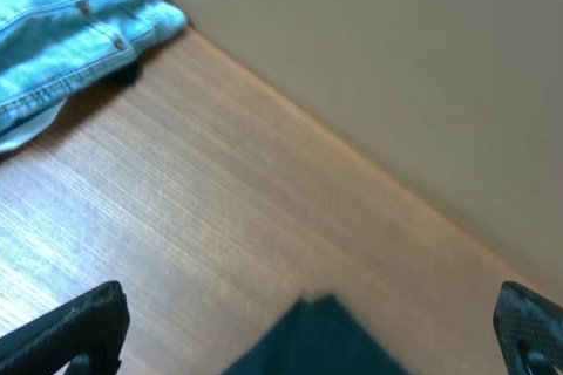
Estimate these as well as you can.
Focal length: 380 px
Seen in this image, does the gripper lie right or left of the small button at column 81, row 4?
right
The direction from the black fabric at column 318, row 343 to the small button at column 81, row 4 in the image: down or up?
up
From the camera's view, to reach the black fabric at column 318, row 343, which way must the small button at column 81, row 4 travel horizontally?
right
Would 10 cm of travel straight ahead put the fingertips further forward than the small button at column 81, row 4? Return a boolean.
False
